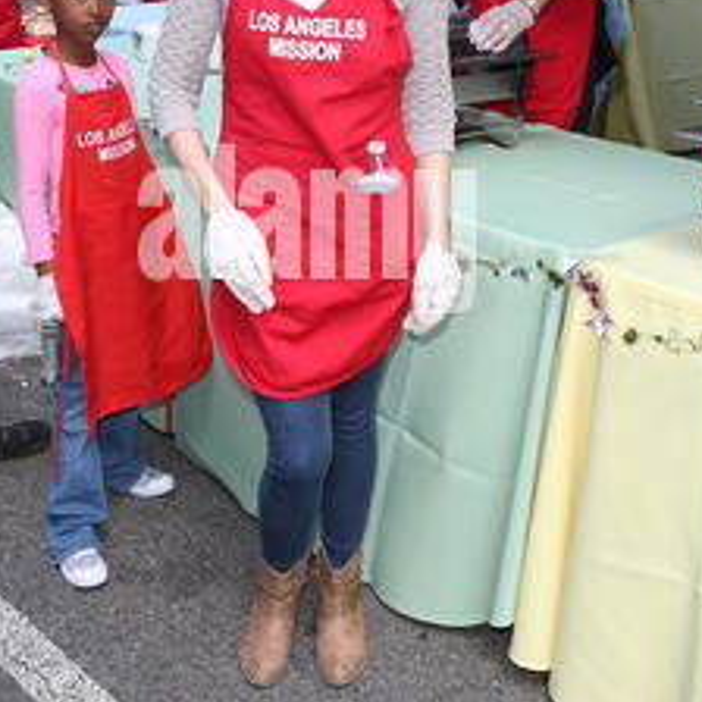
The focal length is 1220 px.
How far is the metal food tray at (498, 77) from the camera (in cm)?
287.9
